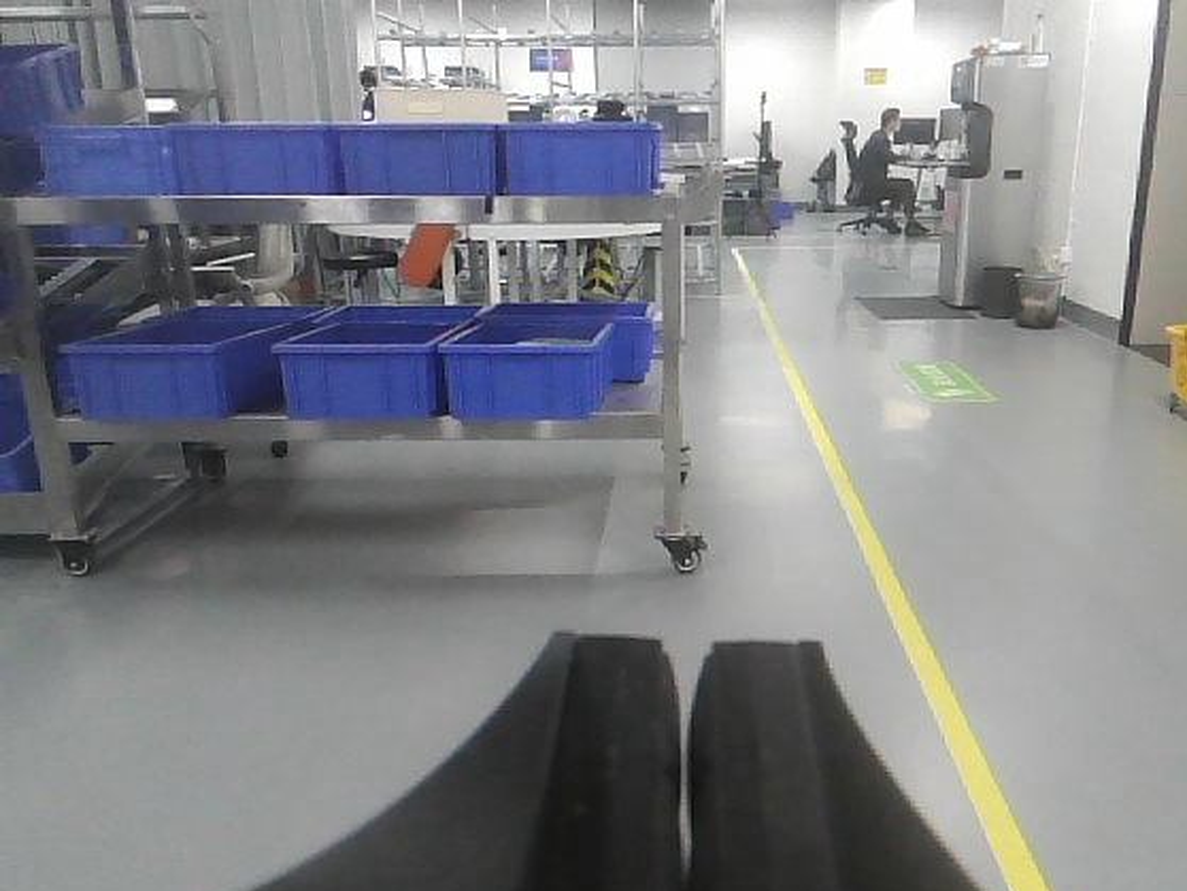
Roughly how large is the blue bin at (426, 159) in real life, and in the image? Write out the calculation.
True size ≈ 32.8 cm
Opposite edges: (341, 159), (494, 159)
Size in pixels = 494 − 341 = 153 px
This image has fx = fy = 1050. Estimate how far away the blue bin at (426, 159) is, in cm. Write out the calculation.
Distance from the camera = focal length × true size / size in pixels = 1050 × 32.8 / 153 = 225.1 cm
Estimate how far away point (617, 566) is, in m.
2.48
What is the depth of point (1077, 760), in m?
1.75
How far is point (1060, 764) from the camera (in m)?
1.73
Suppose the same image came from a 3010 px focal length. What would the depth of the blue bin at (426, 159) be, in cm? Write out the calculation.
Distance from the camera = focal length × true size / size in pixels = 3010 × 32.8 / 153 = 645.3 cm
